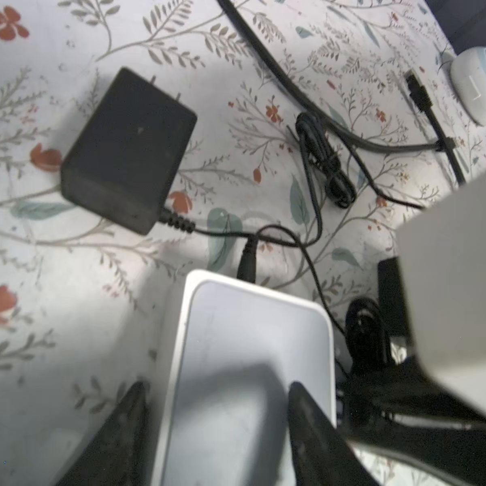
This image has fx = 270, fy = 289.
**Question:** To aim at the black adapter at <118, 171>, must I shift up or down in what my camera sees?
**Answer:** up

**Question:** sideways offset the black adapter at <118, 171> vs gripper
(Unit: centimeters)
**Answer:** left 3.2 cm

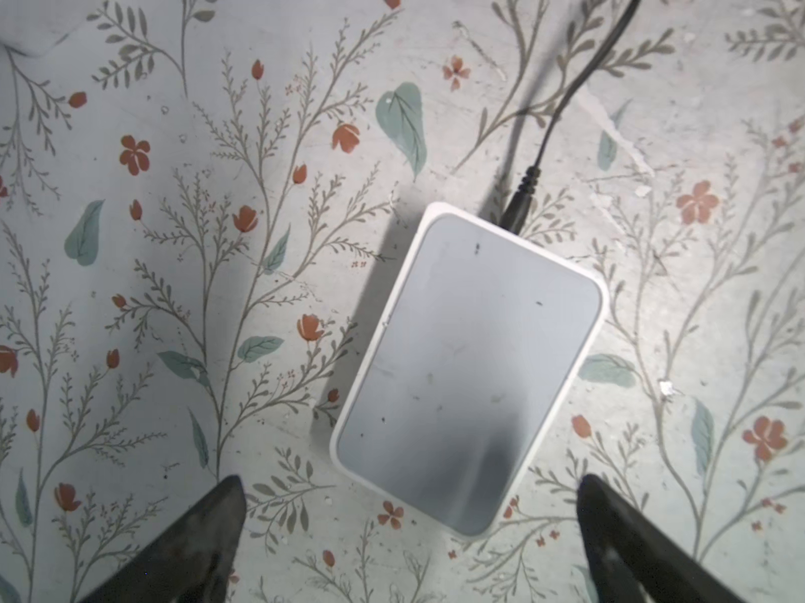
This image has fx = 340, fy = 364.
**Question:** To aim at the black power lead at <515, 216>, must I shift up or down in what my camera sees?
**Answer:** up

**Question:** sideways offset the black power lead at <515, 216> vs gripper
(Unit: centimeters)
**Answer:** right 4.0 cm

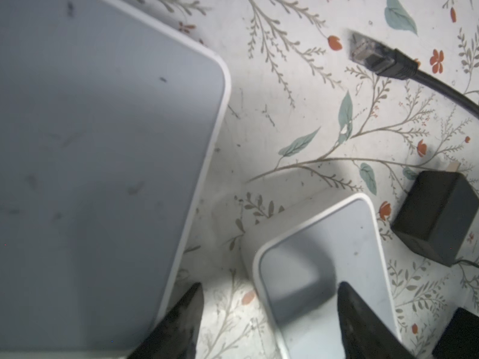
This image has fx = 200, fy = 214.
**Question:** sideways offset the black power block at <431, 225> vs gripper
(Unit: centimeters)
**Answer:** right 10.1 cm

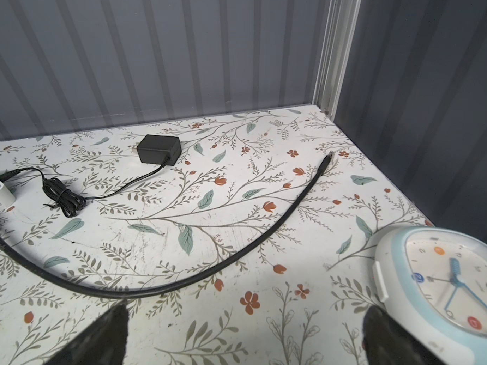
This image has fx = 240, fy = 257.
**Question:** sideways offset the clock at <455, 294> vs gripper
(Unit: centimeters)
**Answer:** right 15.0 cm

